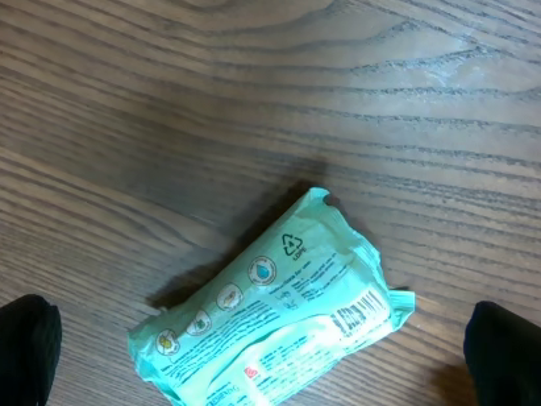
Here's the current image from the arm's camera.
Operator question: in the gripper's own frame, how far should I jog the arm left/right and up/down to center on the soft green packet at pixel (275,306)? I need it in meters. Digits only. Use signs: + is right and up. [0.008, -0.068]
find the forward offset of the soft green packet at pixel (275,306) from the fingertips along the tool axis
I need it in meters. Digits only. 0.076
